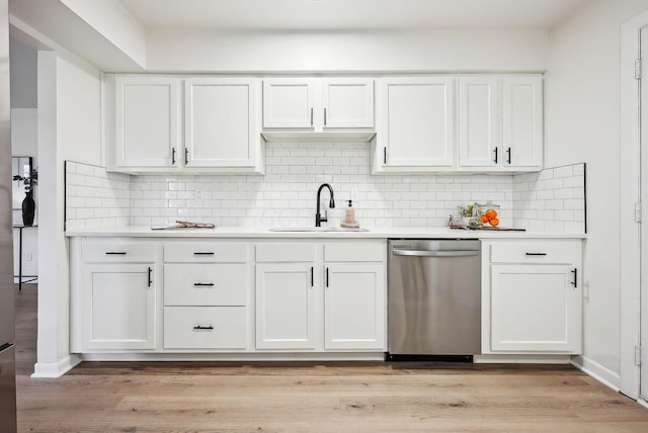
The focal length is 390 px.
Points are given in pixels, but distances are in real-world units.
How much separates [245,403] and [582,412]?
1.80 m

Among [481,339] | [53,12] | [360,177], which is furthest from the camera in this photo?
[360,177]

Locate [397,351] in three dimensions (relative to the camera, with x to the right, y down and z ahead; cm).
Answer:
(50, 91, 266)

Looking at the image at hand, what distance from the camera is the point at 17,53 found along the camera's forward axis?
13.7 ft

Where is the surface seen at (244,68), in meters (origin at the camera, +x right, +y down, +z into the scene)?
(-0.60, -1.12, 2.96)

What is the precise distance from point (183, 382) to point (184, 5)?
8.02 ft

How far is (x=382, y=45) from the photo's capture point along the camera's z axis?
2.96 meters

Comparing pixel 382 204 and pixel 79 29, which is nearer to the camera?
pixel 79 29

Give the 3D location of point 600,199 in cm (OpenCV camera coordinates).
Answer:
(173, -10, 245)

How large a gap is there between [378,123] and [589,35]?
146 centimetres

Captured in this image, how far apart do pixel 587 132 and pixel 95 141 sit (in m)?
3.45

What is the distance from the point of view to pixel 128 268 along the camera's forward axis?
2.67 metres

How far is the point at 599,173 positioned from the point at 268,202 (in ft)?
7.88

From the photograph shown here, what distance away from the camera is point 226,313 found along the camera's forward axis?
268 cm

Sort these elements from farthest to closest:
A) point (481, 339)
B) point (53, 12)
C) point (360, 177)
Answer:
point (360, 177)
point (481, 339)
point (53, 12)

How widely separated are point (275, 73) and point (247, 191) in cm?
101

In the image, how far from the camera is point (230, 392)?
230 cm

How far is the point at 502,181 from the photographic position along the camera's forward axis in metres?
3.40

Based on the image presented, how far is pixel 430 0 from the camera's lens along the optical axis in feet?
8.43

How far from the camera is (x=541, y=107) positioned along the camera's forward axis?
3.00m

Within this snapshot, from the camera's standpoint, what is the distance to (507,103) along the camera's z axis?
2998 millimetres

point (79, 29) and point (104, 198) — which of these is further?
point (104, 198)

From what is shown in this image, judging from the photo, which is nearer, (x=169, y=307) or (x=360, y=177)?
(x=169, y=307)
